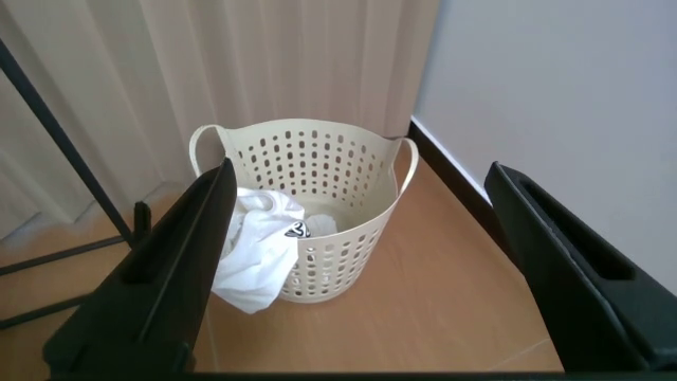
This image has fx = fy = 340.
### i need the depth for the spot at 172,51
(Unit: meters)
I'd say 0.806 meters.

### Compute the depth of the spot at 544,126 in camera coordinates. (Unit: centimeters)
About 79.6 centimeters from the camera.

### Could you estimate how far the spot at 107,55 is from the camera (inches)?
It's roughly 31.6 inches from the lens.

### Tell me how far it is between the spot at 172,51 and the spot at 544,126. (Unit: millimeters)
Estimated: 885 millimeters.

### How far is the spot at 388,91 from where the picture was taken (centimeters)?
The camera is 116.6 centimeters from the spot at 388,91.

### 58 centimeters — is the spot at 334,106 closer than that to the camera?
No.

